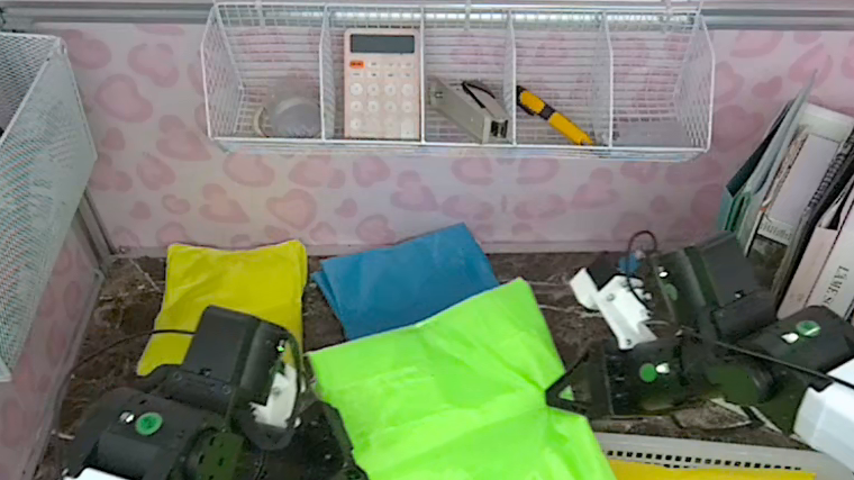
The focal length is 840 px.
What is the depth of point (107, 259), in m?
1.252
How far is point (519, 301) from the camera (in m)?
0.819
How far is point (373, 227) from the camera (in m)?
1.249
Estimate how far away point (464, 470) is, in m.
0.749
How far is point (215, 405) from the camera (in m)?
0.560
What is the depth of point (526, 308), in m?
0.817
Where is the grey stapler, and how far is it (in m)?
(482, 116), 0.908 m
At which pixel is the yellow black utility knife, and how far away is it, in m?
(530, 100), 1.011 m
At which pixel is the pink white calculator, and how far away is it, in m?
(381, 62), 0.966 m
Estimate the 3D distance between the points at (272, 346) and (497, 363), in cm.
25.7
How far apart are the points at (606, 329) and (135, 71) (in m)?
0.709
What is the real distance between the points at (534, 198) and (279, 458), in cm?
69.6
